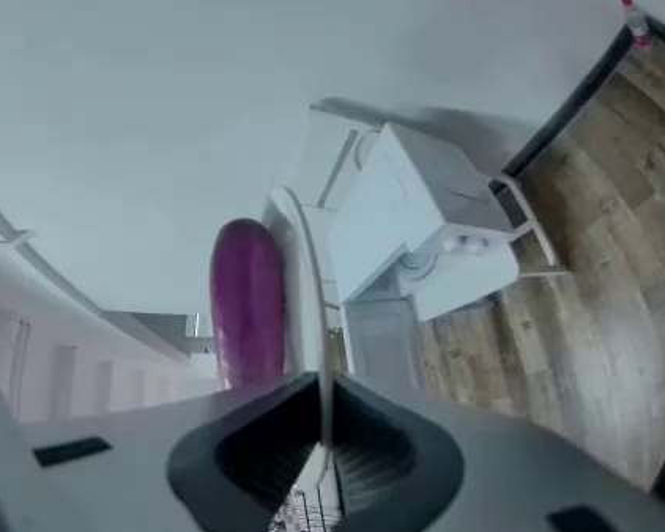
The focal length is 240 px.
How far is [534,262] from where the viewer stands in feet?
2.263

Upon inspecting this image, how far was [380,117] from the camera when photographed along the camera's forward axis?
20.37 inches

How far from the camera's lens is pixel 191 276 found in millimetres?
1113

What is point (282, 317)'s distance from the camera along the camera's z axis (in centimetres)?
14.4

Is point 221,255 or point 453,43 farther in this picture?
point 453,43

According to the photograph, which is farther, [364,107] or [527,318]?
[527,318]

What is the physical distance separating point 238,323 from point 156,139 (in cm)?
63.2

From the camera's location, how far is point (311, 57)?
0.383 metres

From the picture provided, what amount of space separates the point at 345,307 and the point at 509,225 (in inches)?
18.51

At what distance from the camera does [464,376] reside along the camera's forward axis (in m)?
1.016

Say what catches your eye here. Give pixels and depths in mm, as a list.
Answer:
- eggplant (245,306): 135 mm

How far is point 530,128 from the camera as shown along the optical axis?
54.3 cm

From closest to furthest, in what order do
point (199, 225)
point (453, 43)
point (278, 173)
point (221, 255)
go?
point (221, 255), point (453, 43), point (278, 173), point (199, 225)

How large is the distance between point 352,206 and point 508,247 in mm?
397

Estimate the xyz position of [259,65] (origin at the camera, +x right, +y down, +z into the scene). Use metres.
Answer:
(-0.149, -0.412, 0.383)

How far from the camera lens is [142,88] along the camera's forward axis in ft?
1.172

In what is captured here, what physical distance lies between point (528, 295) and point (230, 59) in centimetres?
115.0

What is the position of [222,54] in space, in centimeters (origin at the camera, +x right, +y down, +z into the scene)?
(-21.8, -42.2, 34.7)
